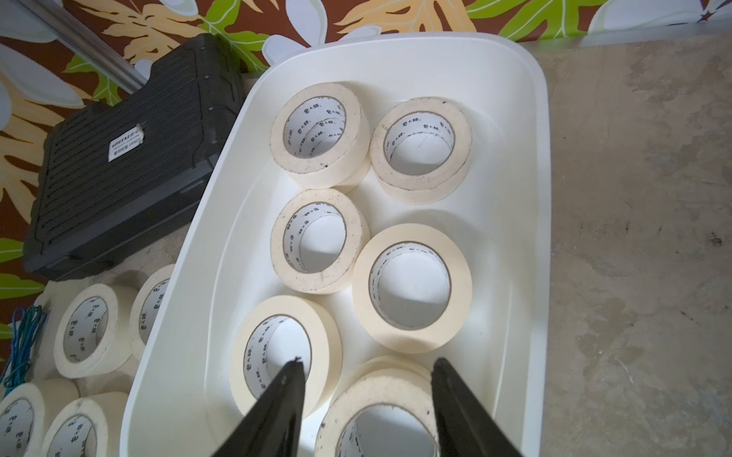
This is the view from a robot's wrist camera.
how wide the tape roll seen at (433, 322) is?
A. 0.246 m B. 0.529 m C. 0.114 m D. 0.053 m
C.
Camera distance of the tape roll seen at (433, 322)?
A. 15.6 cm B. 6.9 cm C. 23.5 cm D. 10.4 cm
C.
